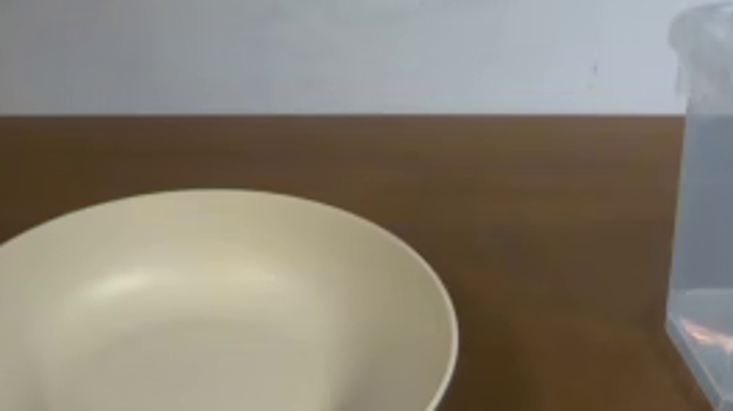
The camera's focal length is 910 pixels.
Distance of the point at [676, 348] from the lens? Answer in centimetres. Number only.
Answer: 40.8
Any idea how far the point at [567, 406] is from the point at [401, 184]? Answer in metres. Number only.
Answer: 0.201
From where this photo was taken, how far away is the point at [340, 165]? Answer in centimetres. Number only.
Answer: 56.2
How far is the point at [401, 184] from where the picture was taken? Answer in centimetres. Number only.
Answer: 54.1
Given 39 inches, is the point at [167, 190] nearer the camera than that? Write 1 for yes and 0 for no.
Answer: 1
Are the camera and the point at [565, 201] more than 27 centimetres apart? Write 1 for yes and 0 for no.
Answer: 1
